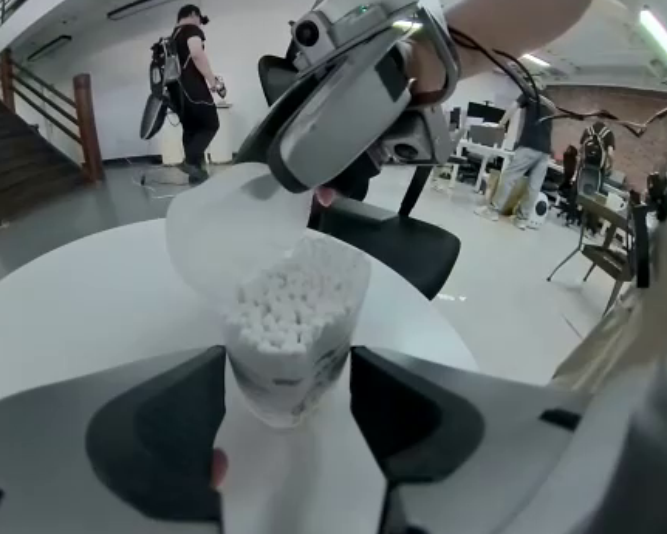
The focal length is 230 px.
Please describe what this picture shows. A gripper holds an open container of white cotton swabs above a round white table, while several people stand in the room behind it.
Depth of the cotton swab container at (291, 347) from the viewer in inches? About 2.8 inches.
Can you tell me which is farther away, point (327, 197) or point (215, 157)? Point (215, 157).
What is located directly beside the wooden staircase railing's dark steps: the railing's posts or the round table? The railing's posts
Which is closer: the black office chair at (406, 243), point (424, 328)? Point (424, 328).
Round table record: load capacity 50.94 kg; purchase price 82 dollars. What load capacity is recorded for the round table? The recorded load capacity of the round table is 50.94 kg.
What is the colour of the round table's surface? White
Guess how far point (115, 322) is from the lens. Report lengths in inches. About 6.2 inches.
